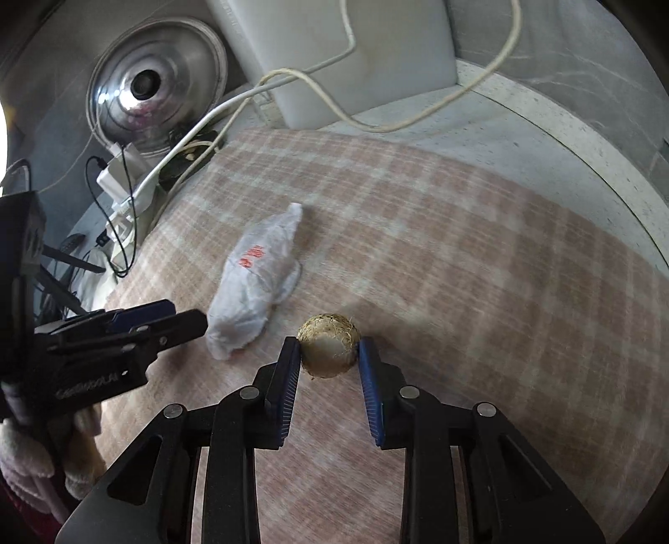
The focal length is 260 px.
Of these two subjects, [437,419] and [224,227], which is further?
[224,227]

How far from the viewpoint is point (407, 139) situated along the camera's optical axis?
233 mm

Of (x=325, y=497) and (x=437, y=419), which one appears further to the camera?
(x=325, y=497)

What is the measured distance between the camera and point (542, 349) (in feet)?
0.35

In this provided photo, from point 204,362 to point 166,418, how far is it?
116mm

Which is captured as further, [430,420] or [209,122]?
[209,122]

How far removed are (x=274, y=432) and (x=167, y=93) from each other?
1.742ft

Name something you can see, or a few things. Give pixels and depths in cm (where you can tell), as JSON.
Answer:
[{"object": "shiny steel lid", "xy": [157, 94], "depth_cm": 29.3}, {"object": "speckled pale desk", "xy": [544, 138]}]

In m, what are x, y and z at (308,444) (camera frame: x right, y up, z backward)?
(-0.012, -0.093, -0.122)

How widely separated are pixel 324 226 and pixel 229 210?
0.11m

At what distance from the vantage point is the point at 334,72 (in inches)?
9.10

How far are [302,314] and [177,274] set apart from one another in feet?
0.47

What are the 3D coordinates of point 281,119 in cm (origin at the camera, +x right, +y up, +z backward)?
(-6.2, 20.0, -27.6)

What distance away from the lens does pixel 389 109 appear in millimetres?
274

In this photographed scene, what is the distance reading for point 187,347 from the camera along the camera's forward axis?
6.88 inches

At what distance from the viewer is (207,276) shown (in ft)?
0.67

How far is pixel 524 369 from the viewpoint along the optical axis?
107mm

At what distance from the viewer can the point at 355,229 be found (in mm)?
183
